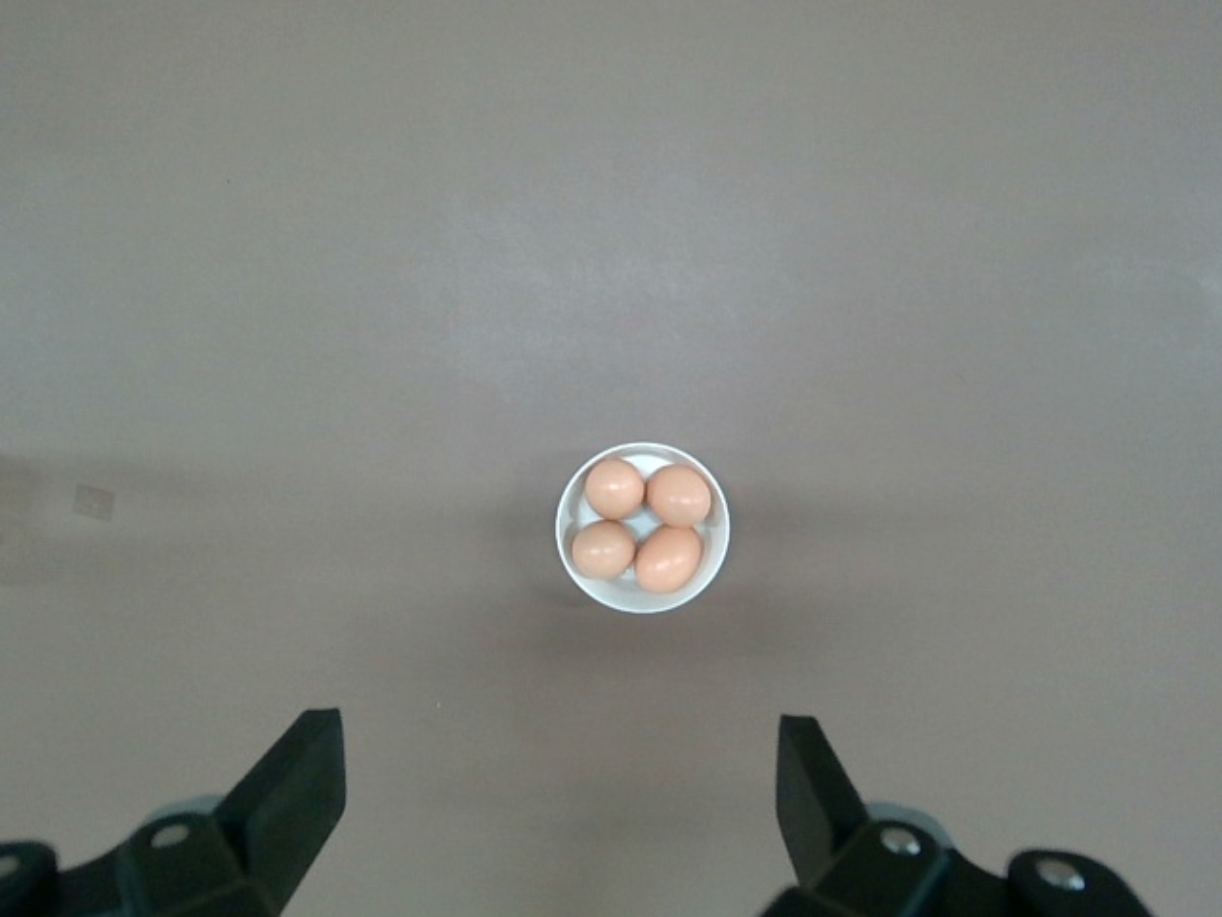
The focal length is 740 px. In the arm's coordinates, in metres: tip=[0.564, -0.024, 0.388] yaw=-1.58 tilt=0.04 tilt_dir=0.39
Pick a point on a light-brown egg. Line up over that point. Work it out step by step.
Light-brown egg: pixel (613, 482)
Where the gripper would land: (602, 509)
Error right in the image ~ 0.008 m
Error up in the image ~ 0.019 m
Image right, in the arm's axes = (cos(yaw), sin(yaw)) = (cos(-1.58), sin(-1.58)) = (-0.009, -1.000)
Image up, in the arm's axes = (-sin(yaw), cos(yaw)) = (1.000, -0.009)
Move = error right * image right + error up * image up = 0.008 * (-0.009, -1.000) + 0.019 * (1.000, -0.009) = (0.019, -0.008) m
New position = tip + move = (0.564, -0.024) + (0.019, -0.008) = (0.583, -0.032) m
Length of the move = sqrt(0.019**2 + (-0.008)**2) = 0.021 m
Lined up to begin with (within 0.02 m)? 0.021 >= 0.02, so no
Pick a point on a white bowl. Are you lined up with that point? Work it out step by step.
White bowl: pixel (621, 593)
Where the gripper would land: (602, 509)
Error right in the image ~ 0.012 m
Error up in the image ~ -0.062 m
Image right, in the arm's axes = (cos(yaw), sin(yaw)) = (cos(-1.58), sin(-1.58)) = (-0.009, -1.000)
Image up, in the arm's axes = (-sin(yaw), cos(yaw)) = (1.000, -0.009)
Move = error right * image right + error up * image up = 0.012 * (-0.009, -1.000) + (-0.062) * (1.000, -0.009) = (-0.062, -0.011) m
New position = tip + move = (0.564, -0.024) + (-0.062, -0.011) = (0.502, -0.035) m
Length of the move = sqrt((-0.062)**2 + (-0.011)**2) = 0.063 m
Lined up (within 0.02 m)? 0.063 >= 0.02, so no
